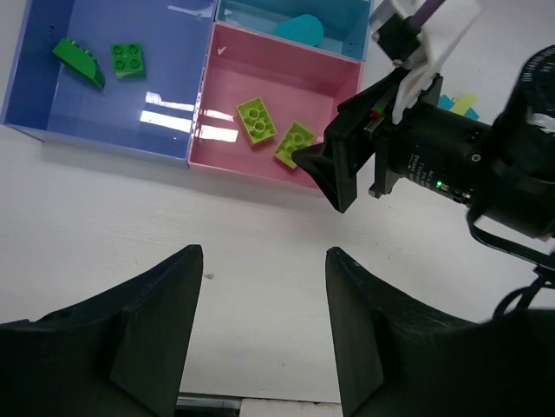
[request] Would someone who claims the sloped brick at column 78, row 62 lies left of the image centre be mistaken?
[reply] No.
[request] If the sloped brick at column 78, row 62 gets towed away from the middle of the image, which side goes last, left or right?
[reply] Right.
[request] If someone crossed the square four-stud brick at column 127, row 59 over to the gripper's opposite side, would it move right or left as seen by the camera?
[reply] Right.
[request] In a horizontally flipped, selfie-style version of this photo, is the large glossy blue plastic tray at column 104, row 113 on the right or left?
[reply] Right.
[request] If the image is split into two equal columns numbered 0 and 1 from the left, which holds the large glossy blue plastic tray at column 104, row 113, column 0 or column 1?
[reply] Column 0.
